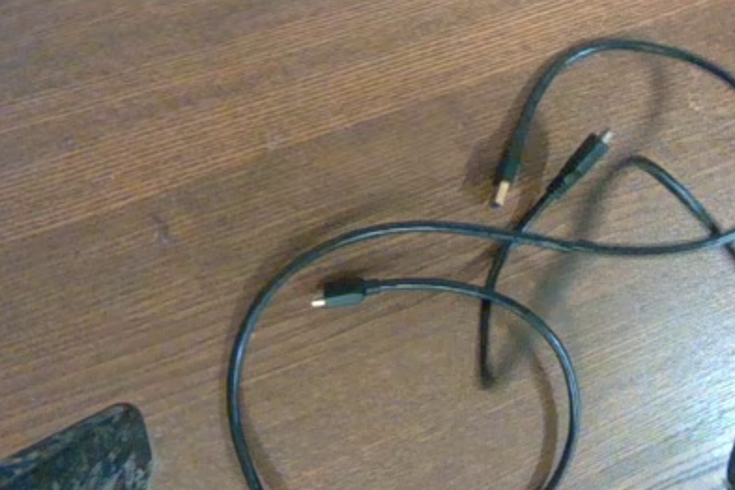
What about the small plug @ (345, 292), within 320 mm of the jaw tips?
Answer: Yep
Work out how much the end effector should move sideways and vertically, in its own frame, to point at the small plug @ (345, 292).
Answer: Left 54 mm, then down 93 mm
